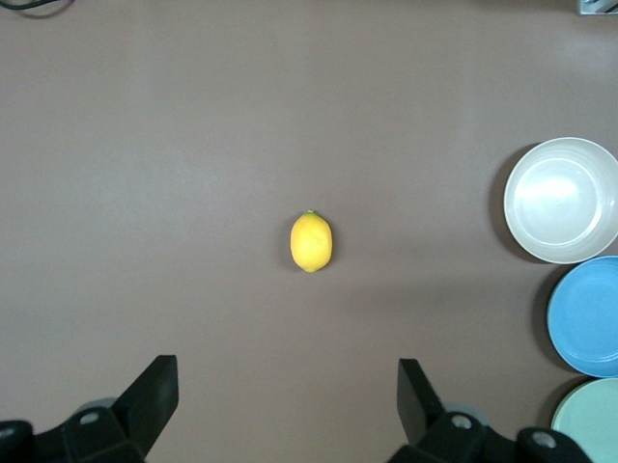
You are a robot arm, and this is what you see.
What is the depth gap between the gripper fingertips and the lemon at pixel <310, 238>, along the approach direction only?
The along-axis distance from the fingertips to the lemon at pixel <310, 238> works out to 0.382 m.
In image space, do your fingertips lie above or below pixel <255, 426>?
In the image, the fingertips are above pixel <255, 426>.
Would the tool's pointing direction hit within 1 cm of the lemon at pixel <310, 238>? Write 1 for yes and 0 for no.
0
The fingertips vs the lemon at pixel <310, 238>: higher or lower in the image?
In the image, the fingertips appear lower than the lemon at pixel <310, 238>.
